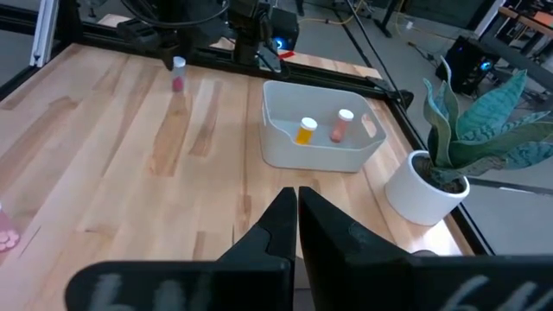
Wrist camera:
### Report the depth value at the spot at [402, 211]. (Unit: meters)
Looks like 0.433 meters.

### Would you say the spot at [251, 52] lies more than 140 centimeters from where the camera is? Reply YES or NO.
NO

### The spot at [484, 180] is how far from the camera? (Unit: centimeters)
Its depth is about 207.2 centimeters.

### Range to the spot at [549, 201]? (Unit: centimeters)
Estimated at 206.0 centimeters.

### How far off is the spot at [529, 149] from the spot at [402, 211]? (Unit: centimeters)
17.4 centimeters or so.

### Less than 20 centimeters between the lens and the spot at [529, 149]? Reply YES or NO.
NO

